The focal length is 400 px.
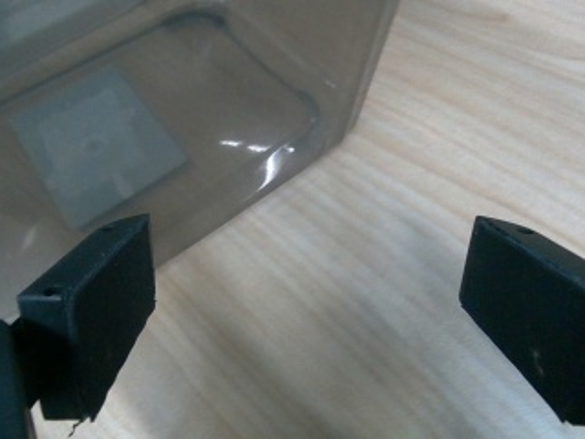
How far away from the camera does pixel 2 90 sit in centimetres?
17.8

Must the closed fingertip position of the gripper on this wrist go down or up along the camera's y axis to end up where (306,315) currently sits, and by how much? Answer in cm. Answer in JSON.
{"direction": "down", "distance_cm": 2.4}

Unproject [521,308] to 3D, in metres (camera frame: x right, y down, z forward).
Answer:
(0.044, 0.017, 0.080)

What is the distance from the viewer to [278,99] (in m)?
0.173

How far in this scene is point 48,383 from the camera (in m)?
0.060

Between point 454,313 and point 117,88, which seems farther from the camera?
point 117,88

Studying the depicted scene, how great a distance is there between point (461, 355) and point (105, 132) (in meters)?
0.158

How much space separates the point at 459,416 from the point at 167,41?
0.196 meters

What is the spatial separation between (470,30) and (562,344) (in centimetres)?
17.2

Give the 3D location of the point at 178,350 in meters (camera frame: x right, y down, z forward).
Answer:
(-0.036, 0.041, 0.122)

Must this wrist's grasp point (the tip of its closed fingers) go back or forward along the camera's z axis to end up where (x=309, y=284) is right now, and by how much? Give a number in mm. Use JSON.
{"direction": "forward", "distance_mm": 20}

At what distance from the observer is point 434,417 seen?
0.370 ft

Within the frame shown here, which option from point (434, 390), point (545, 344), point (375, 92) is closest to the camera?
point (545, 344)

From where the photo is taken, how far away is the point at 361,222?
0.144 meters

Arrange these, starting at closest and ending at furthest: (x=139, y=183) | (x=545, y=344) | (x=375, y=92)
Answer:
1. (x=545, y=344)
2. (x=139, y=183)
3. (x=375, y=92)

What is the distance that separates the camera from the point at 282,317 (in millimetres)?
127

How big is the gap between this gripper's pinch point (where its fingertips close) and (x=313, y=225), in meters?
0.031

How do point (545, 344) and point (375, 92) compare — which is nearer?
point (545, 344)

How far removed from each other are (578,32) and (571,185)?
9.1 centimetres

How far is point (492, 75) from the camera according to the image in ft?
0.587

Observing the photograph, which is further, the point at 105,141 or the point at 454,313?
the point at 105,141

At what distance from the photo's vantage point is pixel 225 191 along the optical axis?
15.1 cm

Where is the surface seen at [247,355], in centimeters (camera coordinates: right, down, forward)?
(-1.4, 4.2, 12.1)

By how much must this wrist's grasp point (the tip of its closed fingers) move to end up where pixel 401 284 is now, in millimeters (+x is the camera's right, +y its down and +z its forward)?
(33, 15, 19)

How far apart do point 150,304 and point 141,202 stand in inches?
2.88

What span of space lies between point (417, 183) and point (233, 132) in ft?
0.250

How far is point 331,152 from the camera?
0.522 ft
